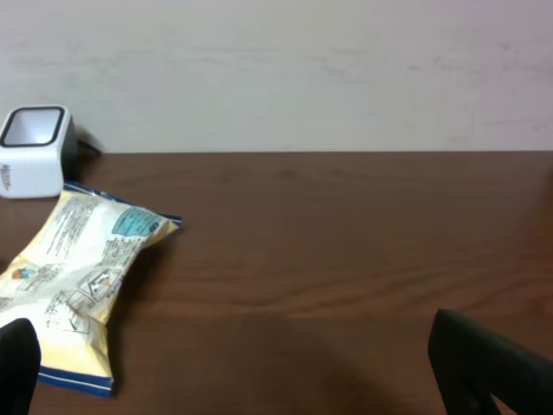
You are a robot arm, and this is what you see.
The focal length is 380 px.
| gripper advance needed to reach the small white scanner | 379 millimeters |
| the small white scanner L-R distance from jaws | 236 millimeters left |
| L/R offset from the fingertips to the snack bag seen at (56, 289) | 129 millimeters left |
| viewer distance to the snack bag seen at (56, 289) | 286 millimeters |
